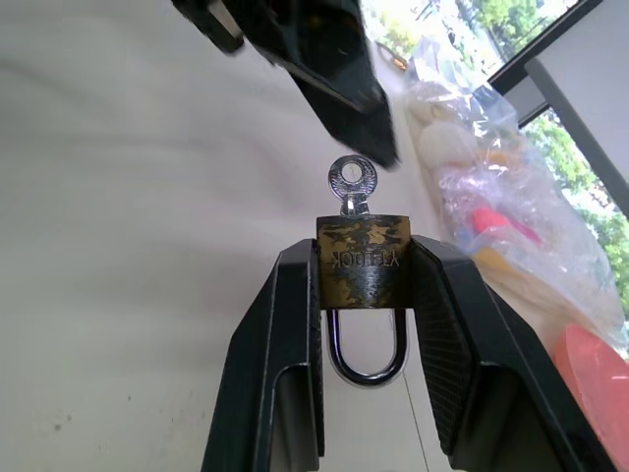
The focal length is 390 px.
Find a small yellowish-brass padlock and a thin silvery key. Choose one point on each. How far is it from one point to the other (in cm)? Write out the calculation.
Small yellowish-brass padlock: at (362, 259), depth ~ 9.4 cm
Thin silvery key: at (351, 184), depth ~ 10.6 cm
Gap across the image ~ 2.0 cm
Depth gap = 10.6 - 9.4 = 1.2 cm
Distance = sqrt(gap across the image**2 + depth gap**2) = sqrt(2.0**2 + 1.2**2) = 2.3 cm
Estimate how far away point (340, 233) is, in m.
0.096
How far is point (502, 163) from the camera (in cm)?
47.8
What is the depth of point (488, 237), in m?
0.389
